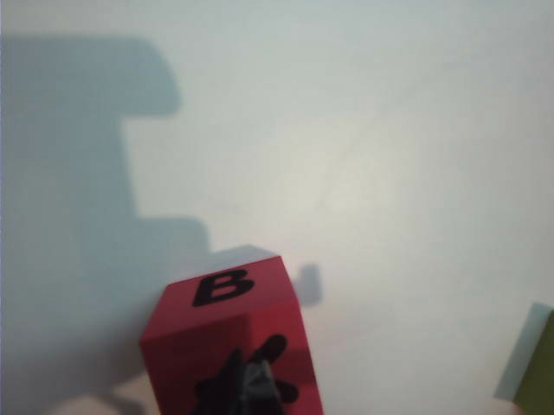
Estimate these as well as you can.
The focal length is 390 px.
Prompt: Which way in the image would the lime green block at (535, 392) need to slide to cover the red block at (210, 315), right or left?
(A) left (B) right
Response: A

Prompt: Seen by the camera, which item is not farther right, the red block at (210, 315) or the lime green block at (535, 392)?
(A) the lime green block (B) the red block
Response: B

